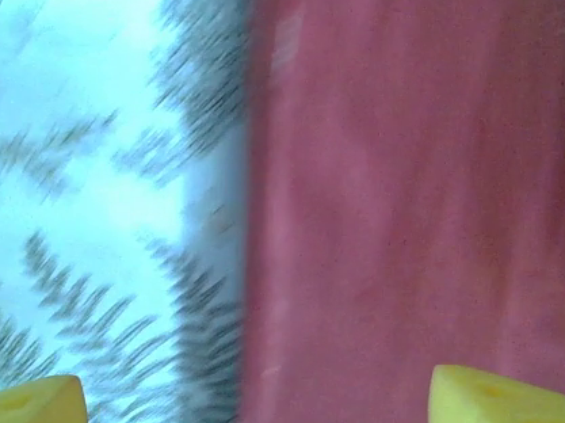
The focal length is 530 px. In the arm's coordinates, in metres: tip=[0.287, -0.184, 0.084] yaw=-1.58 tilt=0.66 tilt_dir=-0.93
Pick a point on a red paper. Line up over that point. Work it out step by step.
Red paper: pixel (462, 76)
Where the gripper would land: (123, 307)
Offset right in the picture ≈ 0.130 m
Offset up in the picture ≈ 0.073 m
Picture right, in the arm's axes = (cos(yaw), sin(yaw)) = (cos(-1.58), sin(-1.58)) = (-0.009, -1.000)
Picture up, in the arm's axes = (-sin(yaw), cos(yaw)) = (1.000, -0.009)
Move = offset right × picture right + offset up × picture up = 0.130 × (-0.009, -1.000) + 0.073 × (1.000, -0.009) = (0.072, -0.131) m
Goal = tip + move = (0.287, -0.184) + (0.072, -0.131) = (0.359, -0.315) m
Distance to move = √(0.072² + (-0.131)²) = 0.149 m
Lined up to begin with (within 0.02 m)? 0.149 ≥ 0.02, so no
